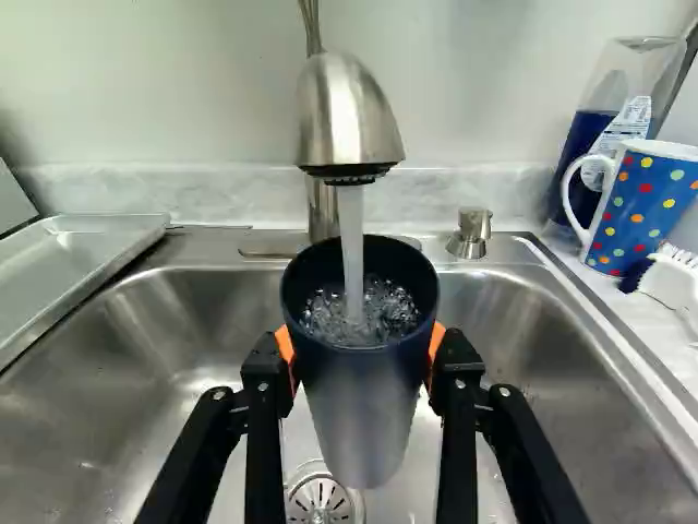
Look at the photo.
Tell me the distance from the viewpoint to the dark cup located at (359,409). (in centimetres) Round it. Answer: roughly 11 centimetres
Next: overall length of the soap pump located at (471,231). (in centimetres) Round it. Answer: roughly 7 centimetres
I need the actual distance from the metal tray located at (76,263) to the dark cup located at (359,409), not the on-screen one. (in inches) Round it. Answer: roughly 19 inches
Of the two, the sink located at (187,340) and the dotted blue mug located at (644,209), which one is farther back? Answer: the sink
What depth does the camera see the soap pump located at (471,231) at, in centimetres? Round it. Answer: roughly 34 centimetres
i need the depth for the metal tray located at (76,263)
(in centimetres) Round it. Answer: roughly 36 centimetres
